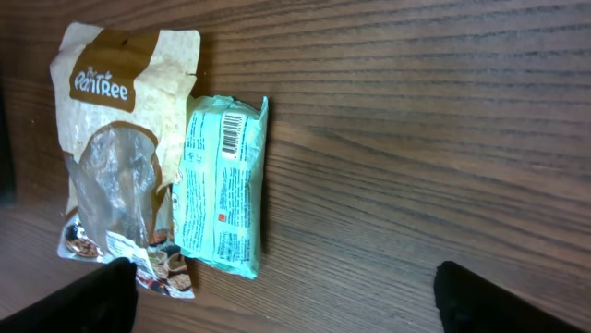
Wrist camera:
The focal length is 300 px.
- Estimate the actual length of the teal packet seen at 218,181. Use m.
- 0.122 meters
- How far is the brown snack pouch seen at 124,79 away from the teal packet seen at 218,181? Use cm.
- 9.8 centimeters
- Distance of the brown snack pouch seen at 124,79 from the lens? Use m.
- 0.207 meters
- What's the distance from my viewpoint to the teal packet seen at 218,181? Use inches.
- 8.1 inches
